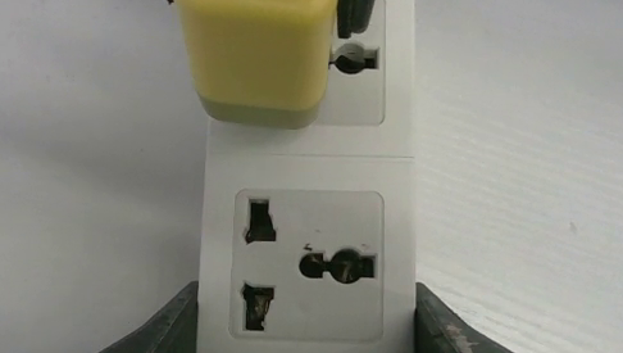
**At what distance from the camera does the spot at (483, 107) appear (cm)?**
18.4

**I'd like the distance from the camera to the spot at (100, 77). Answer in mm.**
176

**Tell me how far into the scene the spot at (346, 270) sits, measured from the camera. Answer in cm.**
12.2

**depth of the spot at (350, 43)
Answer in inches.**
5.3

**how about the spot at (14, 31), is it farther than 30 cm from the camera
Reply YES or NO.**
NO

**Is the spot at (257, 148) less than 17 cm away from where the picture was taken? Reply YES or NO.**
YES

